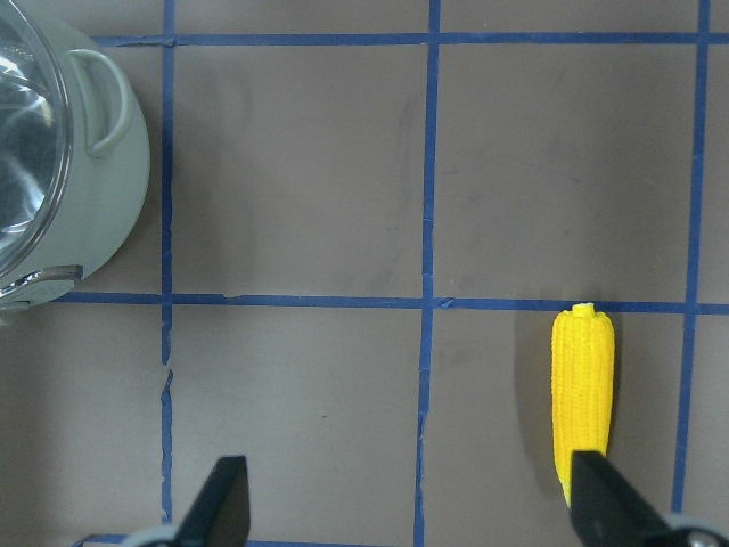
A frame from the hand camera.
To help someone find the lid, should I tell them to look right of the corn in the image?
a. yes
b. no
Answer:
b.
Suppose the lid is dragged straight away from the corn. Which way does it move in the camera's view, left or right?
a. right
b. left
Answer:
b.
